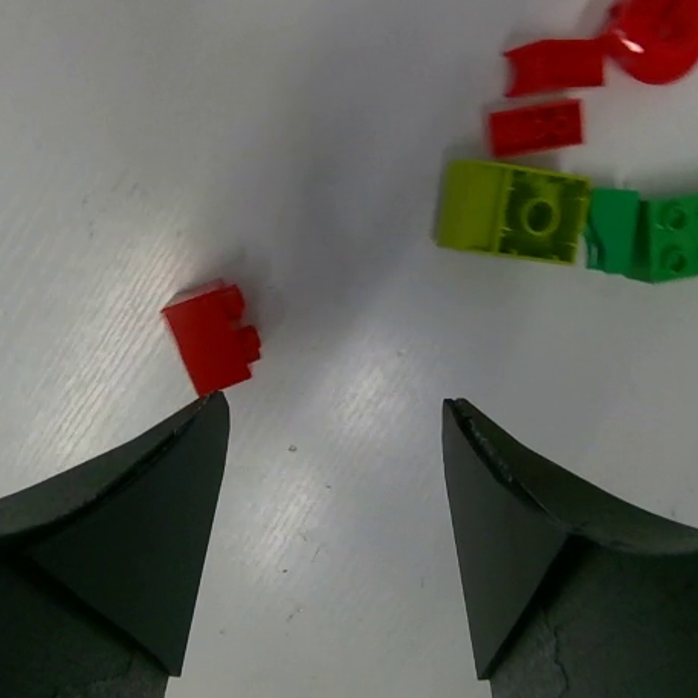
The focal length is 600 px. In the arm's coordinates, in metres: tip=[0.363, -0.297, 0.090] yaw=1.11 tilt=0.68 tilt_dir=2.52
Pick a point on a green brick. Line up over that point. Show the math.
Green brick: pixel (668, 234)
Spot straight below the gripper: (315, 336)
Gap right in the picture ~ 0.131 m
Gap up in the picture ~ 0.040 m
Picture right, in the arm's axes = (cos(yaw), sin(yaw)) = (cos(1.11), sin(1.11)) = (0.445, 0.896)
Picture up, in the arm's axes = (-sin(yaw), cos(yaw)) = (-0.896, 0.445)
Move = gap right * picture right + gap up * picture up = 0.131 * (0.445, 0.896) + 0.040 * (-0.896, 0.445) = (0.022, 0.135) m
New position = tip + move = (0.363, -0.297) + (0.022, 0.135) = (0.385, -0.162) m
Distance to move = sqrt(0.022**2 + 0.135**2) = 0.137 m
Lined up before moving (within 0.02 m)? 0.137 >= 0.02, so no
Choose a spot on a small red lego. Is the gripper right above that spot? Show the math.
Small red lego: pixel (213, 336)
Spot straight below the gripper: (315, 336)
Gap right in the picture ~ -0.035 m
Gap up in the picture ~ 0.008 m
Picture right, in the arm's axes = (cos(yaw), sin(yaw)) = (cos(1.11), sin(1.11)) = (0.445, 0.896)
Picture up, in the arm's axes = (-sin(yaw), cos(yaw)) = (-0.896, 0.445)
Move = gap right * picture right + gap up * picture up = -0.035 * (0.445, 0.896) + 0.008 * (-0.896, 0.445) = (-0.023, -0.028) m
New position = tip + move = (0.363, -0.297) + (-0.023, -0.028) = (0.340, -0.325) m
Distance to move = sqrt((-0.023)**2 + (-0.028)**2) = 0.036 m
Lined up (within 0.02 m)? 0.036 >= 0.02, so no
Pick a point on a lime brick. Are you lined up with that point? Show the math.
Lime brick: pixel (512, 210)
Spot straight below the gripper: (315, 336)
Gap right in the picture ~ 0.069 m
Gap up in the picture ~ 0.049 m
Picture right, in the arm's axes = (cos(yaw), sin(yaw)) = (cos(1.11), sin(1.11)) = (0.445, 0.896)
Picture up, in the arm's axes = (-sin(yaw), cos(yaw)) = (-0.896, 0.445)
Move = gap right * picture right + gap up * picture up = 0.069 * (0.445, 0.896) + 0.049 * (-0.896, 0.445) = (-0.013, 0.084) m
New position = tip + move = (0.363, -0.297) + (-0.013, 0.084) = (0.350, -0.213) m
Distance to move = sqrt((-0.013)**2 + 0.084**2) = 0.085 m
Lined up (within 0.02 m)? 0.085 >= 0.02, so no
